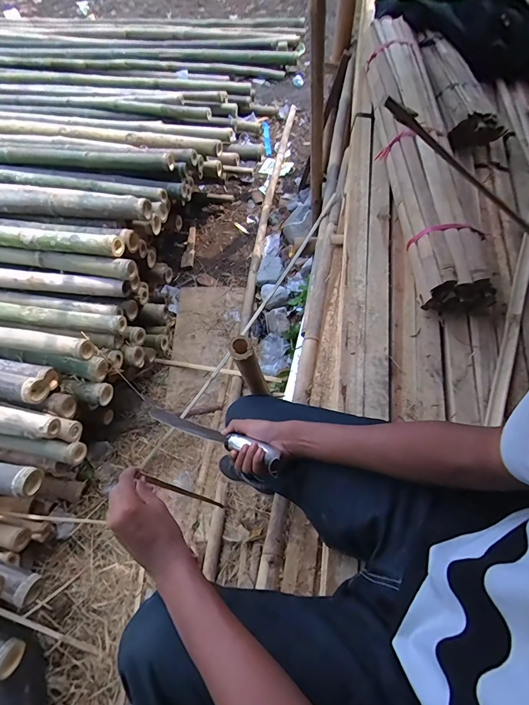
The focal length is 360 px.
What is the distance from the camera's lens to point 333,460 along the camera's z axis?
53.8cm

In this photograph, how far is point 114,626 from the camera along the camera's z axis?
124.7 centimetres

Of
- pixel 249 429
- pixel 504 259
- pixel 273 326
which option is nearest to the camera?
pixel 249 429

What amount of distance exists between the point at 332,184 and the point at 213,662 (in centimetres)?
146.5

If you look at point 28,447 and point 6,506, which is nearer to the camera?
point 28,447

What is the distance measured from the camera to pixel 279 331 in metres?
1.720

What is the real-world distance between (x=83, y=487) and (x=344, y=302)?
1304 millimetres

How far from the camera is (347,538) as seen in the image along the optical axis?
525 millimetres

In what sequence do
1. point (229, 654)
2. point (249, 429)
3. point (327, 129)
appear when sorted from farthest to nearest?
point (327, 129) → point (249, 429) → point (229, 654)

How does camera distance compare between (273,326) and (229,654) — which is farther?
(273,326)

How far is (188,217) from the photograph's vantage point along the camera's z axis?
2290 mm

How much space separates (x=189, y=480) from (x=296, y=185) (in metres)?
1.999

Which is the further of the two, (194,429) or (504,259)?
(504,259)

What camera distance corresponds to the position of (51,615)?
1.266 metres

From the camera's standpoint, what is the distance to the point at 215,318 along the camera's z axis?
6.108 ft

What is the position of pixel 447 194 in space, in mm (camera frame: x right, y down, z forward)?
(422, -365, 839)

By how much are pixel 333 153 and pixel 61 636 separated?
2027 mm

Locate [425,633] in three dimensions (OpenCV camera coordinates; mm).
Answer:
(171, 300, 387)

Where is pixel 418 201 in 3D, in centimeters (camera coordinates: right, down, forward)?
(35.9, -35.2, 84.5)

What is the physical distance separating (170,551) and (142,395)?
1.313 meters

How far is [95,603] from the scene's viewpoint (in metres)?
1.280

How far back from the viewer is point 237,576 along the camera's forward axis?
4.242 ft

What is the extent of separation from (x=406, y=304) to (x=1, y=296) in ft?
4.975
